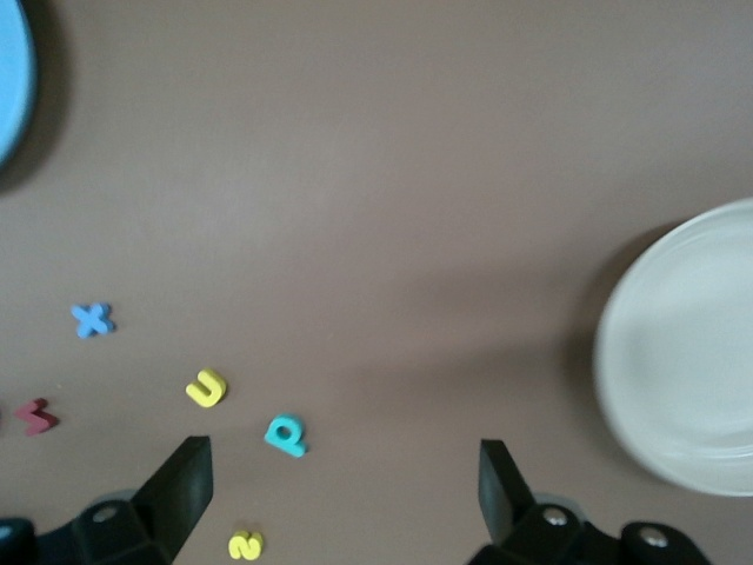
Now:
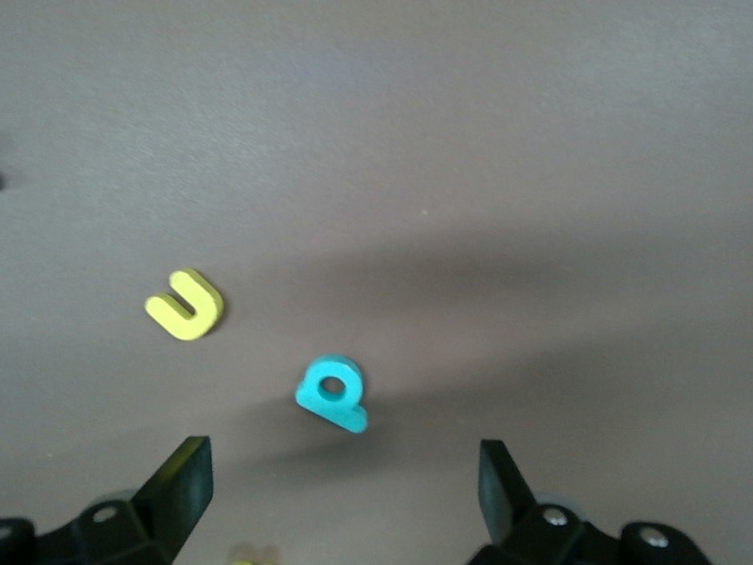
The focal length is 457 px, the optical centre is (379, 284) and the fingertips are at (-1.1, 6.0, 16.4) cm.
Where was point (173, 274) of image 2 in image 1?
[199, 372]
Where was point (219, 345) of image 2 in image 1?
[223, 409]
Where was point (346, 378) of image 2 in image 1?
[291, 427]
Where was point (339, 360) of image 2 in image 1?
[287, 417]
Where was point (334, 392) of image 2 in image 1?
[285, 435]
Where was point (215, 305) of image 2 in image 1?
[221, 388]
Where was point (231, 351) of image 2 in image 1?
[229, 413]
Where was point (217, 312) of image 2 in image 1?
[222, 392]
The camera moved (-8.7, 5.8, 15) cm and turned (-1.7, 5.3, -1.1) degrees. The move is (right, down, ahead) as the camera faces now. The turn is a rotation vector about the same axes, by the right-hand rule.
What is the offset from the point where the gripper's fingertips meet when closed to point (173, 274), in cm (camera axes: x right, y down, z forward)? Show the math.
Same point in image 1: (199, 372)
Lens distortion: small
Without the rotation = (199, 372) rotated by (1.7, -5.3, 1.1) degrees = (148, 357)
Parallax in y = 357 - 274 = 83 px
Pixels from centre = 357 - 284 = 73 px
Depth = (focal length * move down - pixels from centre * move ahead) / parallax = (457 * 5.8 - 73 * 15) / 83 = (2650.6 - 1095) / 83 = 1555.6 / 83 = 18.7 cm
Right of the camera = (x - centre x) * depth / focal length = (173 - 379) * 18.7 / 457 = -8.4 cm
Down from the camera = (y - centre y) * depth / focal length = (274 - 284) * 18.7 / 457 = -0.4 cm
Offset = (right, down, depth) - fingertips = (-8.4, -0.4, 18.7) - (-1.1, 6.0, 16.4) = (-7.3, -6.4, 2.3) cm
Between the fingers? no
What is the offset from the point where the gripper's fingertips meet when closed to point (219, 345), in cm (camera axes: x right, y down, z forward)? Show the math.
Same point in image 1: (223, 409)
Lens distortion: small
Without the rotation = (223, 409) rotated by (1.7, -5.3, 1.1) degrees = (173, 395)
Parallax in y = 395 - 345 = 50 px
Pixels from centre = 395 - 284 = 111 px
Depth = (focal length * move down - pixels from centre * move ahead) / parallax = (457 * 5.8 - 111 * 15) / 50 = (2650.6 - 1665) / 50 = 985.6 / 50 = 19.7 cm
Right of the camera = (x - centre x) * depth / focal length = (219 - 379) * 19.7 / 457 = -6.9 cm
Down from the camera = (y - centre y) * depth / focal length = (345 - 284) * 19.7 / 457 = 2.6 cm
Offset = (right, down, depth) - fingertips = (-6.9, 2.6, 19.7) - (-1.1, 6.0, 16.4) = (-5.8, -3.4, 3.3) cm
Between the fingers? no
